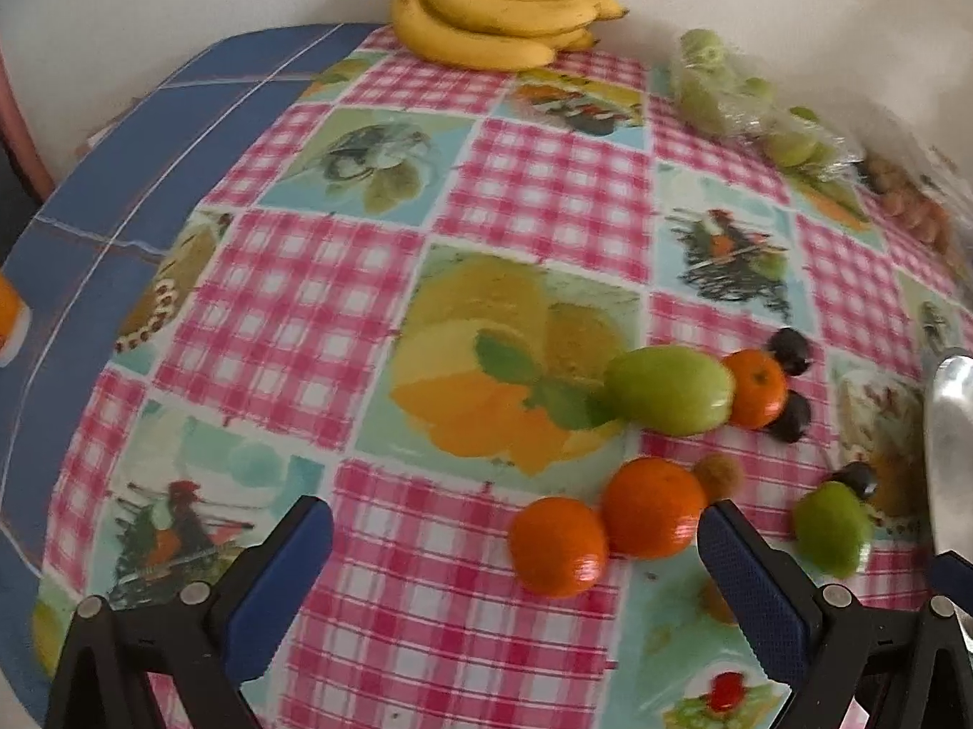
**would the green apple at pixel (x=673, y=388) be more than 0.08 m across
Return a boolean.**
false

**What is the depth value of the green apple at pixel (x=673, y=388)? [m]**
0.162 m

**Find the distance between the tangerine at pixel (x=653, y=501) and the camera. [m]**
0.142 m

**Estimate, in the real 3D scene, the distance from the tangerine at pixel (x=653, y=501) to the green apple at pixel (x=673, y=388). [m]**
0.046 m

